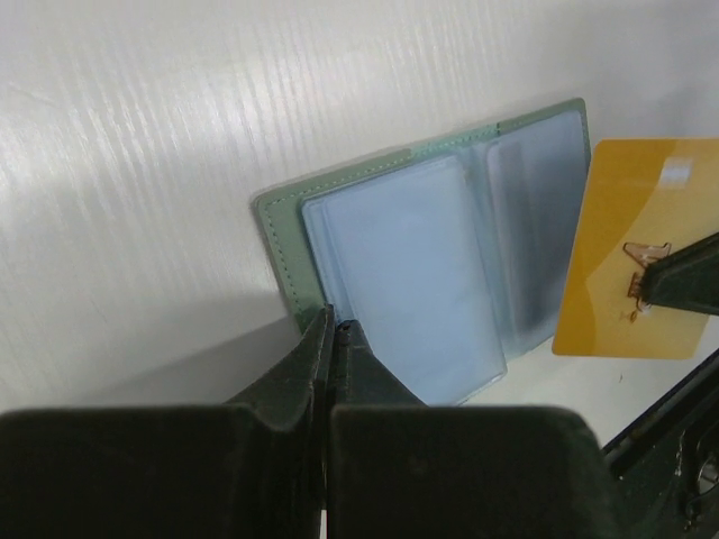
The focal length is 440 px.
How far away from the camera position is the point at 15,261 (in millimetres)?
108

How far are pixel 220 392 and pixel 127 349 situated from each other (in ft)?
0.101

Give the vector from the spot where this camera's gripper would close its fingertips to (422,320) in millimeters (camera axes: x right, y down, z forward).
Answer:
(29, -1, 19)

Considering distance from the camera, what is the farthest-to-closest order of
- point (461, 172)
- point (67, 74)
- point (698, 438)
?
point (698, 438)
point (461, 172)
point (67, 74)

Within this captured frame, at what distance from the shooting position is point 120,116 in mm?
115

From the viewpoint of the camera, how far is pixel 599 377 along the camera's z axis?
0.243m

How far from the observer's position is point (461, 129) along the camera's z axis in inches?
6.71

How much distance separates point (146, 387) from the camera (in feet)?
0.416

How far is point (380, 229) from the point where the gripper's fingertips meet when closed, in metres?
0.037

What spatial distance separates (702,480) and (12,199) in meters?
0.430

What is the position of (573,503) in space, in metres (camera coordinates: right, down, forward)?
(0.014, 0.015, 0.029)

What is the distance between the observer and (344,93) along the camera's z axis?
0.475 ft

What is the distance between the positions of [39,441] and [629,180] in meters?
0.164

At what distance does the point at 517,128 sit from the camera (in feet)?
0.591

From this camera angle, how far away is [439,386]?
177 mm

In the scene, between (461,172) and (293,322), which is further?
(461,172)

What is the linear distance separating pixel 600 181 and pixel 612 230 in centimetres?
1.8

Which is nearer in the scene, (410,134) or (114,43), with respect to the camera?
(114,43)

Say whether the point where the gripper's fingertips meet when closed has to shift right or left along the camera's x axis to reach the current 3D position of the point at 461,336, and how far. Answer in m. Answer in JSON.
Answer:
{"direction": "right", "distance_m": 0.046}

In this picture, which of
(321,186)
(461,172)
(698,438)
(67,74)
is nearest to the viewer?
(67,74)

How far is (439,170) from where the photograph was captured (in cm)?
16.3

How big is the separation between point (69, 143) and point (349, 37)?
89 millimetres

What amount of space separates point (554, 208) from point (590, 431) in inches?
7.12

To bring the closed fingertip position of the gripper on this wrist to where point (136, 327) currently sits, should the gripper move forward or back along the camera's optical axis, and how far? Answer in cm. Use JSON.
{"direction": "back", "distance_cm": 2.6}

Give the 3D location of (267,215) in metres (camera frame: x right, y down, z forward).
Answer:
(-0.029, -0.019, 0.137)

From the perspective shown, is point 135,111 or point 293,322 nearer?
point 135,111

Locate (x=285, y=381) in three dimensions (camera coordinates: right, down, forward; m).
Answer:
(-0.016, 0.022, 0.090)
